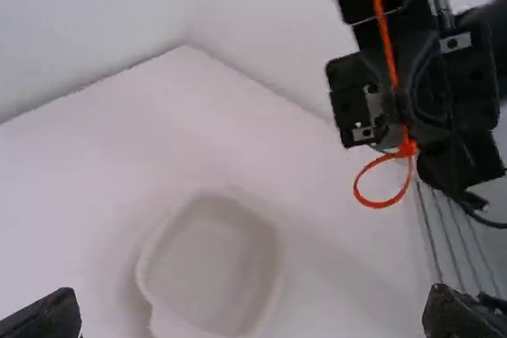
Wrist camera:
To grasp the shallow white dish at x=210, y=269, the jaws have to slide left.
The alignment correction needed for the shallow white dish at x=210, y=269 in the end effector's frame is 4.8 cm to the left and 20.6 cm down.
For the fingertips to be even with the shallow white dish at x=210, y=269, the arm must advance 25.4 cm.
